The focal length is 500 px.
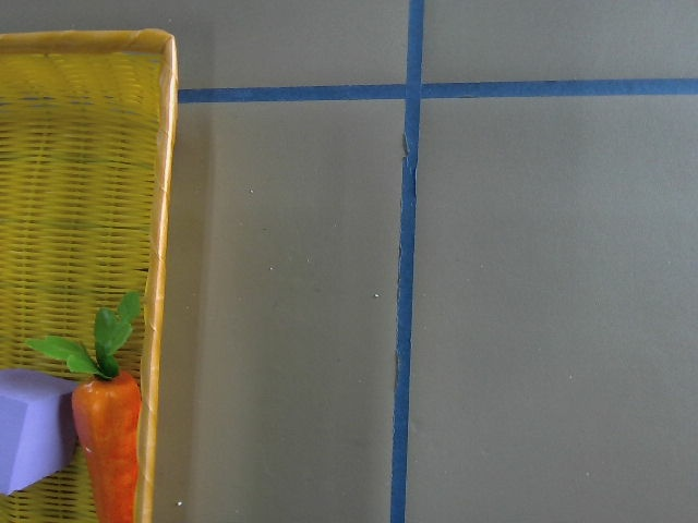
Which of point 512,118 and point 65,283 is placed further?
point 65,283

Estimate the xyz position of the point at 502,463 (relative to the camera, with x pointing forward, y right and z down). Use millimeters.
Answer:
(336, 101, 136)

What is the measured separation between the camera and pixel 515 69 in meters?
0.333

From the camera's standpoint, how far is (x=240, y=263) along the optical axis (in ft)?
1.189

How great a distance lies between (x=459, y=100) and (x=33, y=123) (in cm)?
31.4

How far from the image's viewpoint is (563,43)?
0.328 m

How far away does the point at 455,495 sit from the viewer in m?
0.341

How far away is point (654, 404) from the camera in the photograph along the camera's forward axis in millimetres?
322

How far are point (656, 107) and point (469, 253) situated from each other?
14.8 centimetres

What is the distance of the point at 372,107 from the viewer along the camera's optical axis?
1.140ft

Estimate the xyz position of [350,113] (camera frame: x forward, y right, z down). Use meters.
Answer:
(0.350, 0.000, -0.101)

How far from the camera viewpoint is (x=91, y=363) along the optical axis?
0.336m

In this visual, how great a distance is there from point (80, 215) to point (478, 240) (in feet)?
0.946

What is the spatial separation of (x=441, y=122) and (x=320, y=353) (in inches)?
7.08

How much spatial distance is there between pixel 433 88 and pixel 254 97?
0.413 feet

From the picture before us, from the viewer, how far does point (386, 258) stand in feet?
1.140

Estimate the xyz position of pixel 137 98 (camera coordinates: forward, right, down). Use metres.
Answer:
(0.349, -0.147, -0.112)

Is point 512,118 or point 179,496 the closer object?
point 512,118

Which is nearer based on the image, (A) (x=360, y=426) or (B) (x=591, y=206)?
(B) (x=591, y=206)

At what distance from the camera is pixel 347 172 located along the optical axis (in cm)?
35.1

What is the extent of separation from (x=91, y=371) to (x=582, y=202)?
1.113 ft
